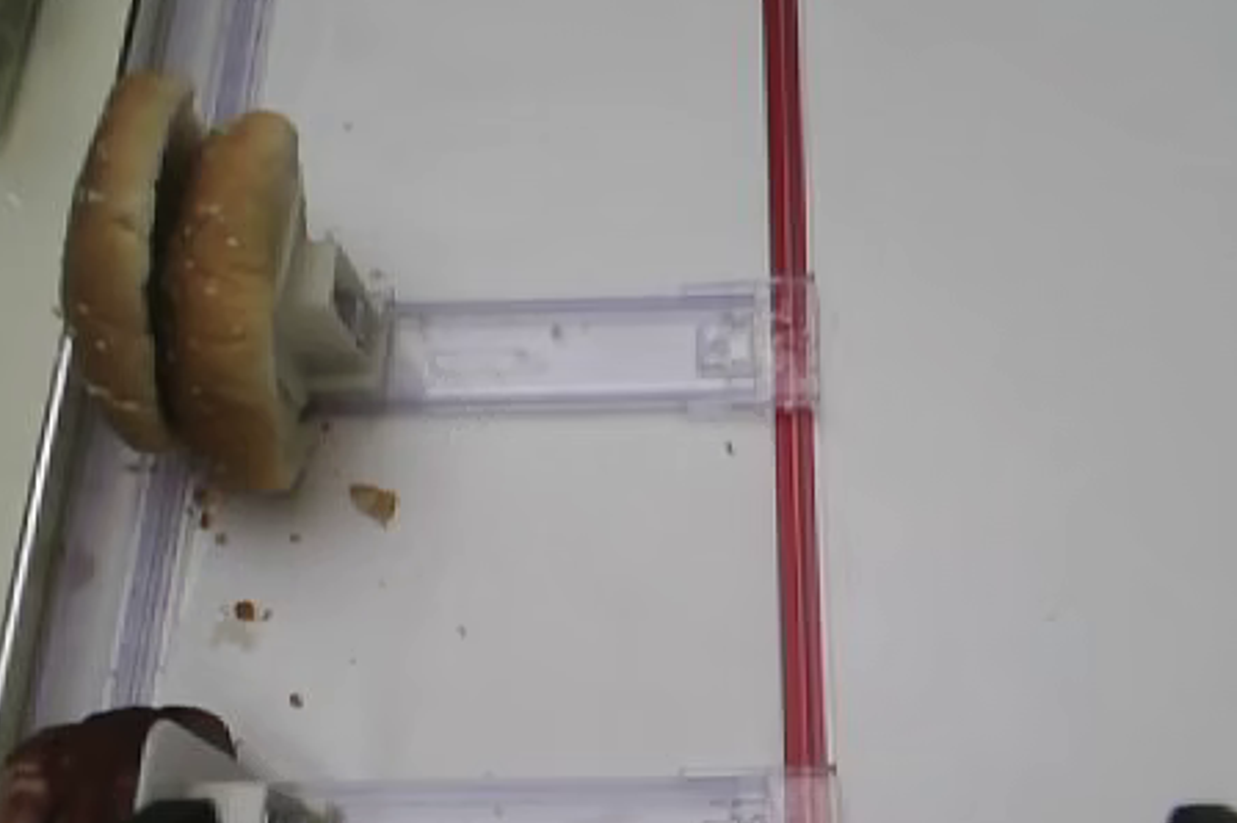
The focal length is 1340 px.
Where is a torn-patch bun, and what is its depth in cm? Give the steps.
Position in the image: (150, 128)
Edges: (111, 422), (145, 73)
Apparent span = sqrt((145 - 111)**2 + (422 - 73)**2) = 351 px
True span ~ 7.7 cm
Depth = focal length * true span / apparent span = 1340 * 7.7 / 351 = 29.4 cm
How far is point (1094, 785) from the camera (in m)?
0.312
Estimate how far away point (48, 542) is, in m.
0.342
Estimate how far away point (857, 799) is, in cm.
31.4
